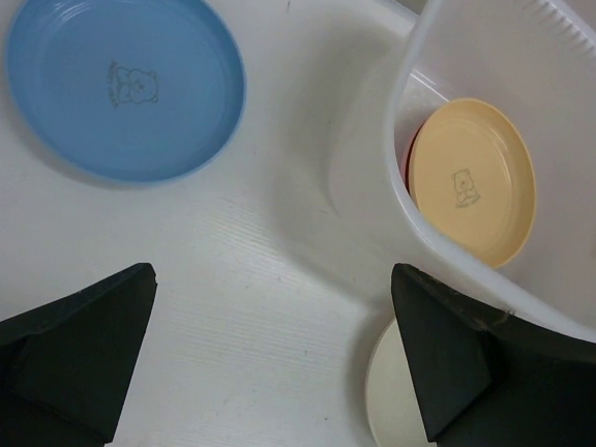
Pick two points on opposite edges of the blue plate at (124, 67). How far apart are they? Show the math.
Real size ≈ 19.4 cm
Opposite edges: (8, 78), (244, 78)
Apparent size = 244 − 8 = 236 px
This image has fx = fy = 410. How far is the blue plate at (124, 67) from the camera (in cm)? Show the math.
Distance from the camera = focal length × real size ÷ apparent size = 410 × 19.4 ÷ 236 = 33.7 cm
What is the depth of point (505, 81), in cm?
46.7
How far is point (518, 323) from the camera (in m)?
0.09
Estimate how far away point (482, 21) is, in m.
0.40
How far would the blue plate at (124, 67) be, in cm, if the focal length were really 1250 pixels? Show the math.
Distance from the camera = focal length × real size ÷ apparent size = 1250 × 19.4 ÷ 236 = 102.8 cm
